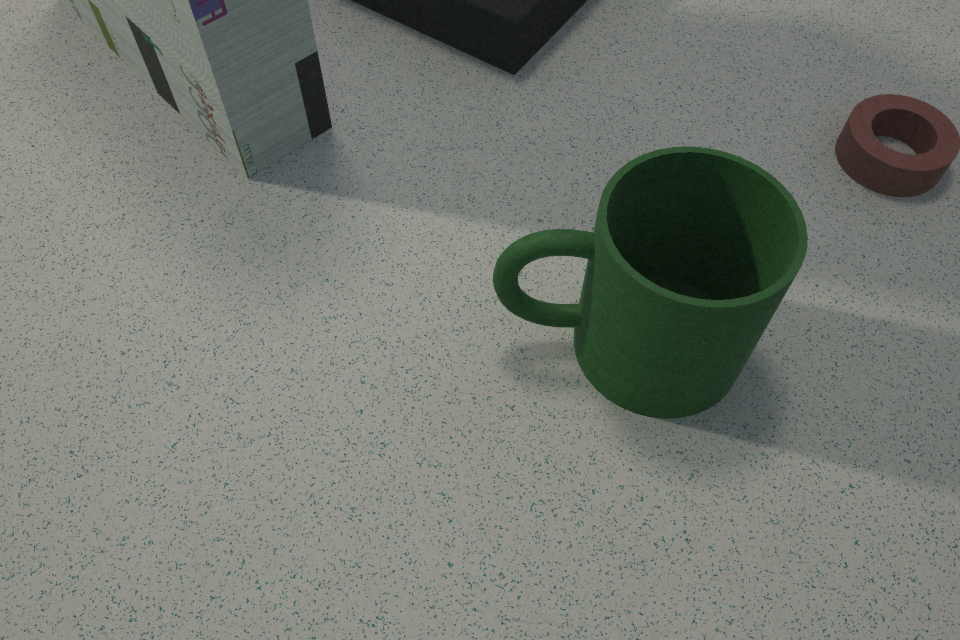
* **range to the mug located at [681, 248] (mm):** 354
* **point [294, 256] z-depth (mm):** 383
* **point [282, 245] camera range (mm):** 386
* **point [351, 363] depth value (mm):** 352
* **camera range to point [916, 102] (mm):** 417
